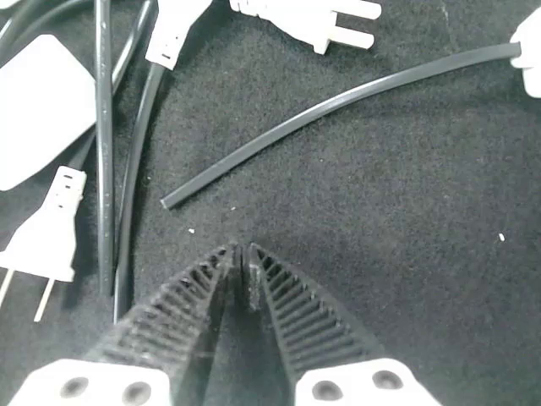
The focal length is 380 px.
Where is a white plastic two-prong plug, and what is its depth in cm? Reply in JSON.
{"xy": [52, 240], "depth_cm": 13.2}
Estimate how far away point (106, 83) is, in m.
0.134
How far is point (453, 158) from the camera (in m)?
0.138
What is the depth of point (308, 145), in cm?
14.0
